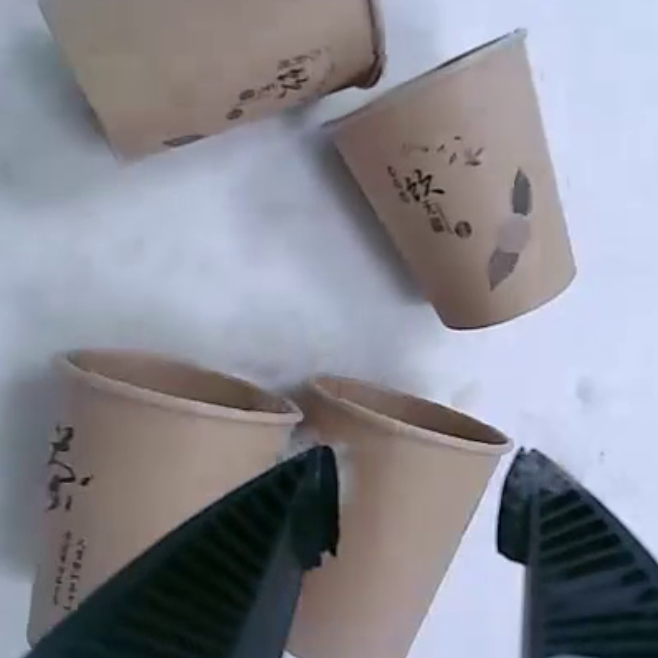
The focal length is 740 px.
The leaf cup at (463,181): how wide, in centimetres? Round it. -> 6
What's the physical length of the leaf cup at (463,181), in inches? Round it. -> 3
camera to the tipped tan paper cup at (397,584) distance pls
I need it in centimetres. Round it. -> 23
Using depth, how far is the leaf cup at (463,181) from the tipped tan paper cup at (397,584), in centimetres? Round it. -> 12
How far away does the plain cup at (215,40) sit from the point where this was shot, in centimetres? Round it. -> 20
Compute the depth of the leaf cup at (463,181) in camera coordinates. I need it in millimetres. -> 224
